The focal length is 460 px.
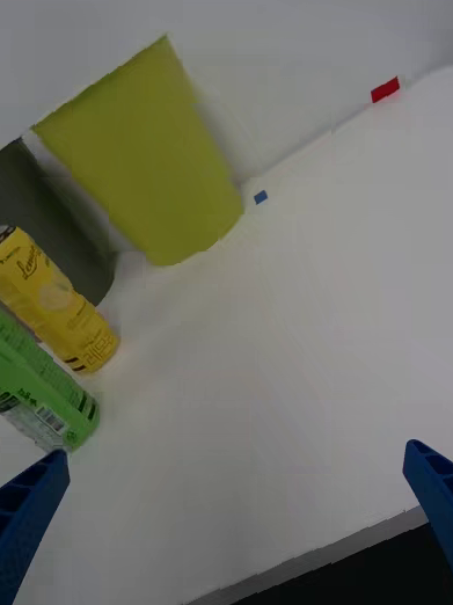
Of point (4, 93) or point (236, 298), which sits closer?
point (236, 298)

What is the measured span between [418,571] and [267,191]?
85.1 cm

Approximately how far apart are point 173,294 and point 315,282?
198 mm

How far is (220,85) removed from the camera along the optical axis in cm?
67.5

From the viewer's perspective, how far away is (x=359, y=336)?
33.0cm

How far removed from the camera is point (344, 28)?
2.154 feet

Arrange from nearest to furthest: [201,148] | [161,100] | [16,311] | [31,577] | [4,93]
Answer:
[31,577] → [16,311] → [161,100] → [201,148] → [4,93]

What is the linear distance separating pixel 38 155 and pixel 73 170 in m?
0.158

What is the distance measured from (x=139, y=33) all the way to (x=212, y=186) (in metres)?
0.242

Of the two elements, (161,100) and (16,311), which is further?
(161,100)

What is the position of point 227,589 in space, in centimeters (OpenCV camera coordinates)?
(0.1, 15.5, 23.5)

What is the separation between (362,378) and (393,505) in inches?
3.64

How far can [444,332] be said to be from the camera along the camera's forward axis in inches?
11.54

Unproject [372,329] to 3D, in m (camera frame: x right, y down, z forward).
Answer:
(0.107, 0.020, 0.329)

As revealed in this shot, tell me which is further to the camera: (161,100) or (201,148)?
(201,148)

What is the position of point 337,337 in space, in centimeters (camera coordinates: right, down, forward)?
(8.4, 2.7, 34.2)

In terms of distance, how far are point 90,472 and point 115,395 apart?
3.44 inches

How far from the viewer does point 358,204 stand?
487 millimetres

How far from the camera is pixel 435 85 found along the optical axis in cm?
64.3

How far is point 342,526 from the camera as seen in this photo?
228mm

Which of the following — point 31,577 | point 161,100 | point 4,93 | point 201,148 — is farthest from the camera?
point 4,93

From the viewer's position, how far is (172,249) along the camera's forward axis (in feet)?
1.992

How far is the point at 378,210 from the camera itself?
0.457m
